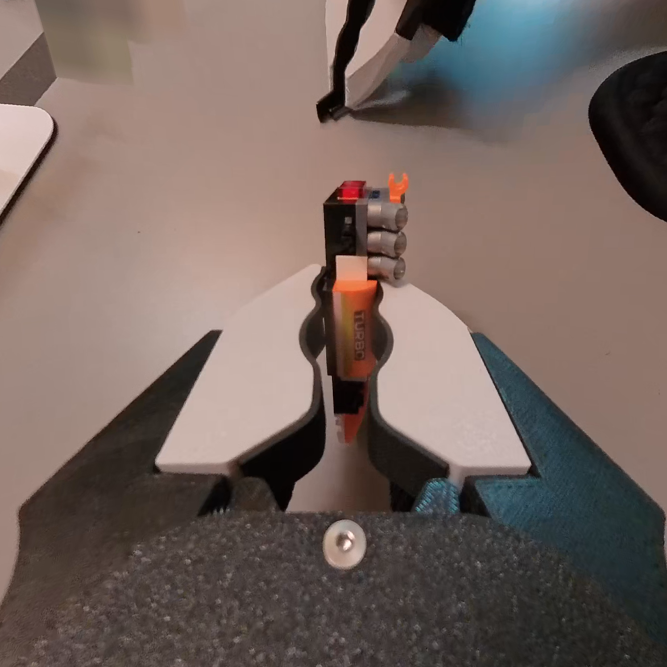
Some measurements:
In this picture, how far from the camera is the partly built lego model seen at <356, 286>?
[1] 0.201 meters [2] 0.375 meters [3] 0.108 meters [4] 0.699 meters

[3]

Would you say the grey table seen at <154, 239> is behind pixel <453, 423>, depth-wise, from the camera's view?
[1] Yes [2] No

[1]

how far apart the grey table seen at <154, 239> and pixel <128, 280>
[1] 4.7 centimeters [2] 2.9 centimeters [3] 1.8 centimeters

[2]

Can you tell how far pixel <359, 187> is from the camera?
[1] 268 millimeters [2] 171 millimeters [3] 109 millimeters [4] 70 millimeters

[3]

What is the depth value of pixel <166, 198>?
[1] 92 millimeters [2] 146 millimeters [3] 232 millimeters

[3]

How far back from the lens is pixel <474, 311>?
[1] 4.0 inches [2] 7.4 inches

[2]

